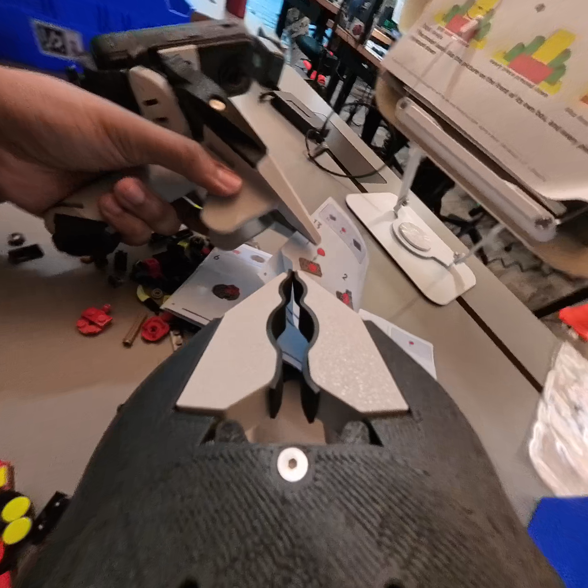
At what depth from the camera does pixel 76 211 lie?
146 millimetres

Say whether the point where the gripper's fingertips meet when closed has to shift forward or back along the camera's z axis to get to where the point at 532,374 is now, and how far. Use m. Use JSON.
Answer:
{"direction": "forward", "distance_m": 0.179}

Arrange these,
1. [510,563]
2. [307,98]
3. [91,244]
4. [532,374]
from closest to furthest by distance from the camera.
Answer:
[510,563] → [91,244] → [532,374] → [307,98]

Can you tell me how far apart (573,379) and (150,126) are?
575 mm

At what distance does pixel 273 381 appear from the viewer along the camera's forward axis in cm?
7.1

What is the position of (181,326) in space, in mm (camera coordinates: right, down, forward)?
(-85, 25, 187)

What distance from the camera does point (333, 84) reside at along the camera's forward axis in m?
2.177

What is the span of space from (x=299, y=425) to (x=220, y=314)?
0.102 metres

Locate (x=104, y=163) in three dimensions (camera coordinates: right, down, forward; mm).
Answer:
(-102, -70, 133)

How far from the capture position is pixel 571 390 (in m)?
0.343

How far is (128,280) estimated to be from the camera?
194 millimetres

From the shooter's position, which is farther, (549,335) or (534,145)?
(549,335)

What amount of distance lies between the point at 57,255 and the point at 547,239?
1.352 feet

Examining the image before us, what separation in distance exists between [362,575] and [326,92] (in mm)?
2882

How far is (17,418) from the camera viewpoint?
0.130 meters

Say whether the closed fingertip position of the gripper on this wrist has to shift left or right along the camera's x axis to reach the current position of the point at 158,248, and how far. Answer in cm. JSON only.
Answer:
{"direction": "left", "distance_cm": 12.0}

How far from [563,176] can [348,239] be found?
0.203m

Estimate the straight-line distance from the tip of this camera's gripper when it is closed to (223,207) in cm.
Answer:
6.0

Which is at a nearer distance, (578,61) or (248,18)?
(578,61)

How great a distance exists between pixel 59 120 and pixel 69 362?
0.131 m

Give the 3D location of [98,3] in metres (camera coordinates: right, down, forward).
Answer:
(-0.211, -0.312, 0.265)

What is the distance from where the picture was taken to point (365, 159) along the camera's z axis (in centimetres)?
54.5

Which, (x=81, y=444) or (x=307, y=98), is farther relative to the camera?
(x=307, y=98)

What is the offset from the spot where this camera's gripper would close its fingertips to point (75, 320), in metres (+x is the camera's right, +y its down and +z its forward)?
(-0.146, 0.032, 0.012)

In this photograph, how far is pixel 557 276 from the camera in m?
2.790

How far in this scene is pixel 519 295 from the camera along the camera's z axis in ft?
6.991

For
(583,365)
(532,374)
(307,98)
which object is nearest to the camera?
(532,374)
